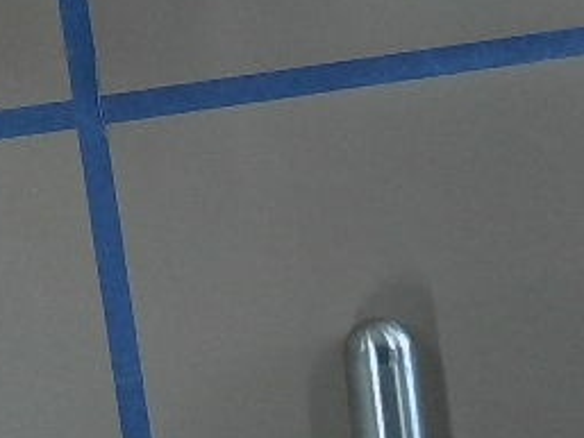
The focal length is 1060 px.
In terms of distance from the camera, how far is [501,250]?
1.233ft

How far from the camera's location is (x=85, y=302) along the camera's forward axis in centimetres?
35.7

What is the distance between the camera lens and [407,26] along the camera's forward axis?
365 millimetres

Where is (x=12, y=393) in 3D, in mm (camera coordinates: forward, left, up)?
(356, 95, -60)

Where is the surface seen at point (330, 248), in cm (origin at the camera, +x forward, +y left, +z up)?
(36.8, -1.3, -1.0)

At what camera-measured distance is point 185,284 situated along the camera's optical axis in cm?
36.2

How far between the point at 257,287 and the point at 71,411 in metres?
0.077

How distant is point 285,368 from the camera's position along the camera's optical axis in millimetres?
369

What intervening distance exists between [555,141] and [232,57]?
0.115 meters

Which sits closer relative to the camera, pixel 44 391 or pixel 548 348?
pixel 44 391

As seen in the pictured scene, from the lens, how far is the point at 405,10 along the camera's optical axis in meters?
0.364

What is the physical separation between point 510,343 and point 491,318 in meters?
0.011

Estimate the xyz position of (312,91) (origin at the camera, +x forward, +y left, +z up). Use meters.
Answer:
(0.362, -0.007, 0.044)

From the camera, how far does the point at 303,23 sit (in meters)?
0.360

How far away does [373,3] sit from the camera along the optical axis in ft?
1.190

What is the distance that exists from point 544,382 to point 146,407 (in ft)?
0.453

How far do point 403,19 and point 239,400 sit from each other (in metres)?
0.143

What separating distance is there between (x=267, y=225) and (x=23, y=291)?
8.6 cm

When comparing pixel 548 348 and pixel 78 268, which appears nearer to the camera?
pixel 78 268

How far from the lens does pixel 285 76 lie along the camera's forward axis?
36.1 centimetres
